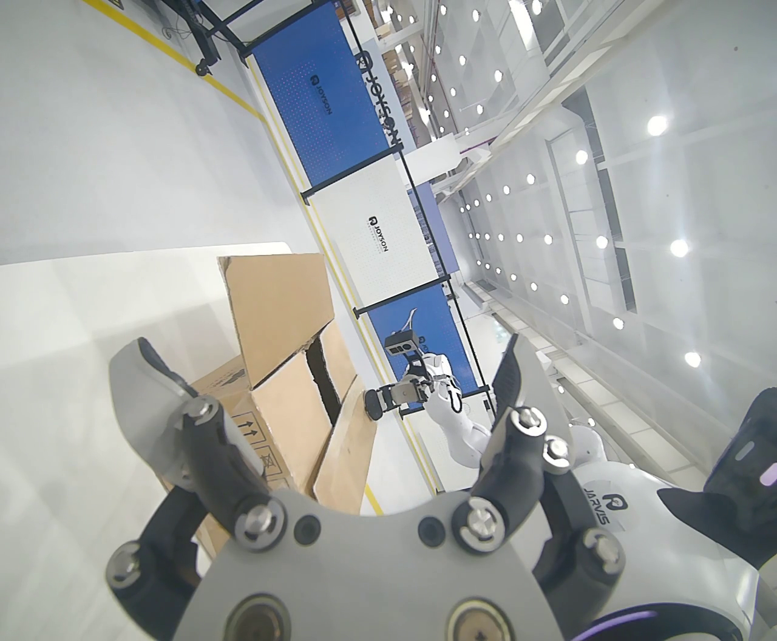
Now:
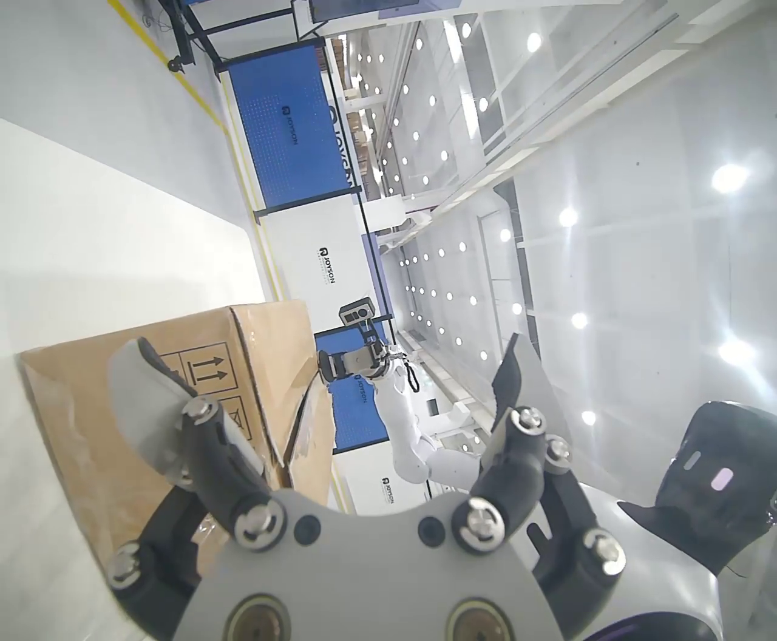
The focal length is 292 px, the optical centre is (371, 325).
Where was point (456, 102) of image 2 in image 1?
[503, 11]
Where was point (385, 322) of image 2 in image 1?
[444, 283]
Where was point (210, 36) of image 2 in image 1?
[229, 25]
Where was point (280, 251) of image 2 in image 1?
[333, 227]
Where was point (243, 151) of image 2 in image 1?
[282, 133]
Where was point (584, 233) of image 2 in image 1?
[680, 141]
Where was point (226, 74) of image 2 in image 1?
[251, 58]
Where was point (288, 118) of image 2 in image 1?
[318, 87]
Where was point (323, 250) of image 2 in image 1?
[372, 219]
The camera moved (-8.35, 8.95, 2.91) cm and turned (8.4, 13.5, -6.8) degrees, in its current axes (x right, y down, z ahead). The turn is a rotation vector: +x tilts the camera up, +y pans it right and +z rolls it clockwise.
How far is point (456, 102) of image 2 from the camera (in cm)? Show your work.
Same point in image 1: (503, 11)
Lens distortion: too large to triangulate
Depth ≈ 507.9 cm
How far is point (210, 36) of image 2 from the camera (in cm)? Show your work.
Same point in image 1: (229, 25)
Lens distortion: too large to triangulate
Depth ≈ 239.9 cm
